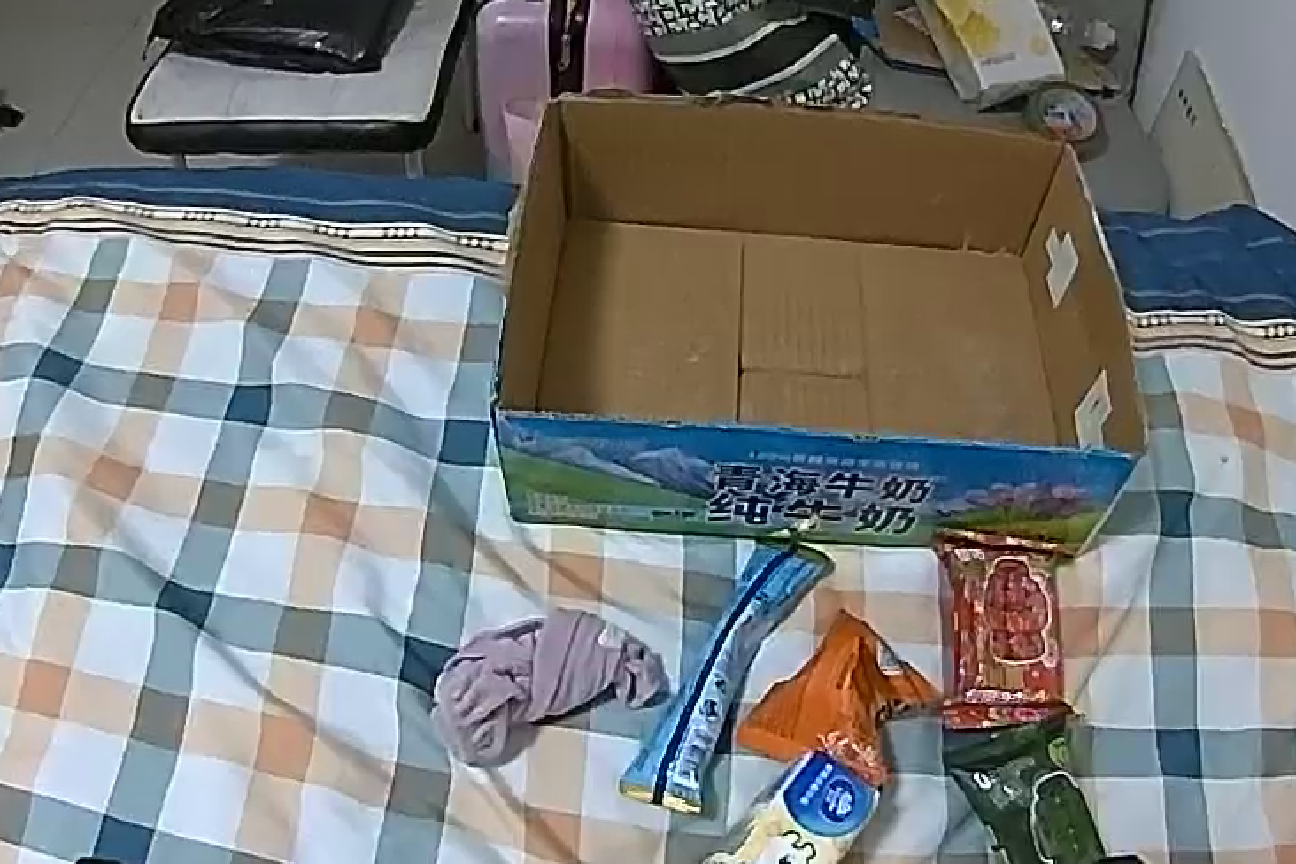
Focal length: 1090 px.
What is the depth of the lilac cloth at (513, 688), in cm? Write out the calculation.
Real span ~ 11.2 cm
Edge pixels: (438, 718), (635, 640)
Apparent span = sqrt((635 - 438)**2 + (718 - 640)**2) = 212 px
Depth = focal length * real span / apparent span = 1090 * 11.2 / 212 = 57.6 cm
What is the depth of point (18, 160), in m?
1.877
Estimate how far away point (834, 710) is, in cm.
53.5
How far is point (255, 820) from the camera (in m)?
0.513
